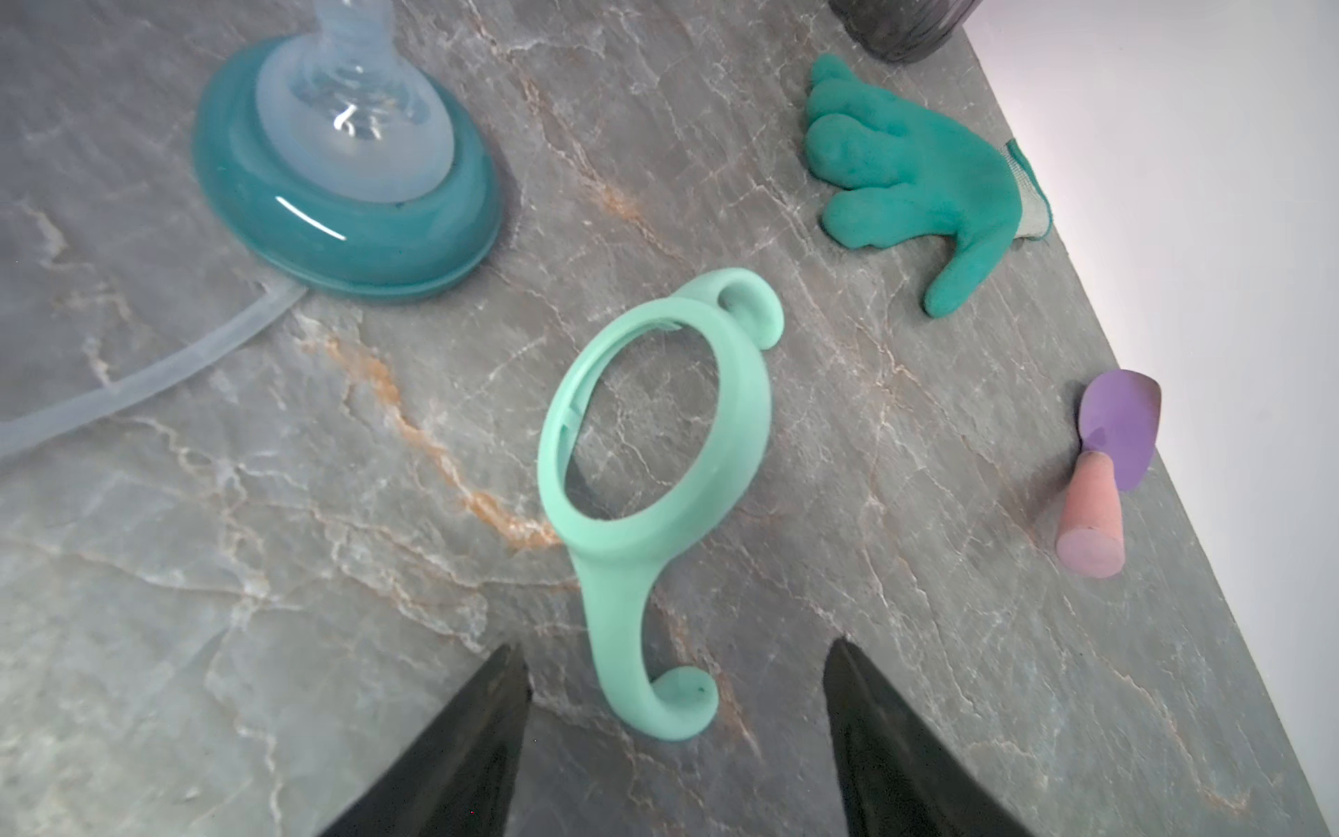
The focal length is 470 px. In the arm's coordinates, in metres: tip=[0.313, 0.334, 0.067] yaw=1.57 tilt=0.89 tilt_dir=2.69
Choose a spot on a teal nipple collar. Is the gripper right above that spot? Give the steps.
Teal nipple collar: at (616, 594)
Spot straight below the gripper: (635, 657)
Offset right in the image ≈ -0.008 m
Offset up in the image ≈ 0.014 m
Image right, in the arm's axes = (cos(yaw), sin(yaw)) = (cos(1.57), sin(1.57)) = (0.001, 1.000)
Image up, in the arm's axes = (-sin(yaw), cos(yaw)) = (-1.000, 0.001)
Move = offset right × image right + offset up × image up = -0.008 × (0.001, 1.000) + 0.014 × (-1.000, 0.001) = (-0.014, -0.008) m
Goal = tip + move = (0.313, 0.334) + (-0.014, -0.008) = (0.299, 0.326) m
Distance to move = √((-0.014)² + (-0.008)²) = 0.016 m
Lined up (within 0.02 m)? 0.016 < 0.02, so yes
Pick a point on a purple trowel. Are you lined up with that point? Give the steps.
Purple trowel: at (1123, 396)
Spot straight below the gripper: (635, 657)
Offset right in the image ≈ 0.368 m
Offset up in the image ≈ 0.126 m
Image right, in the arm's axes = (cos(yaw), sin(yaw)) = (cos(1.57), sin(1.57)) = (0.001, 1.000)
Image up, in the arm's axes = (-sin(yaw), cos(yaw)) = (-1.000, 0.001)
Move = offset right × image right + offset up × image up = 0.368 × (0.001, 1.000) + 0.126 × (-1.000, 0.001) = (-0.126, 0.368) m
Goal = tip + move = (0.313, 0.334) + (-0.126, 0.368) = (0.187, 0.702) m
Distance to move = √((-0.126)² + 0.368²) = 0.389 m
Lined up (within 0.02 m)? 0.389 ≥ 0.02, so no
